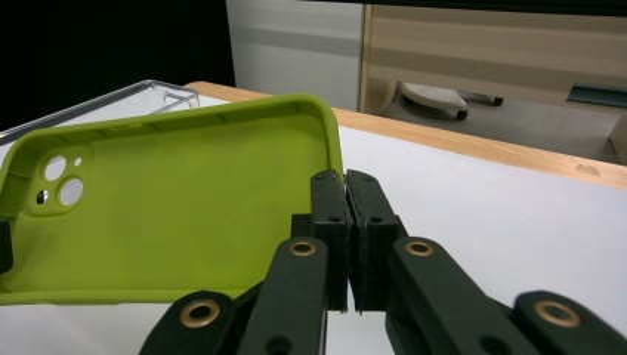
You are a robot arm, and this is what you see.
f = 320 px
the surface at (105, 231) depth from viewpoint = 5 in
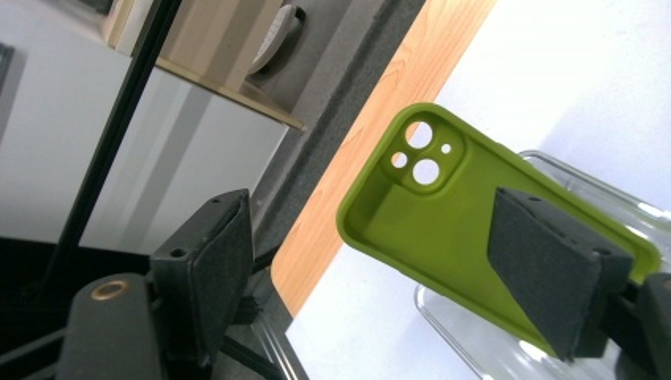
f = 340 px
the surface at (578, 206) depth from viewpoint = 6 in
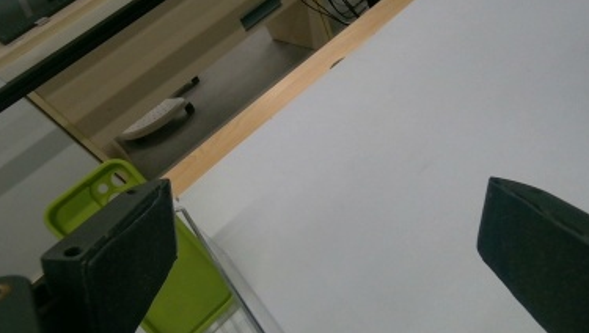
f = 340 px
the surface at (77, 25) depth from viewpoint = 42 in
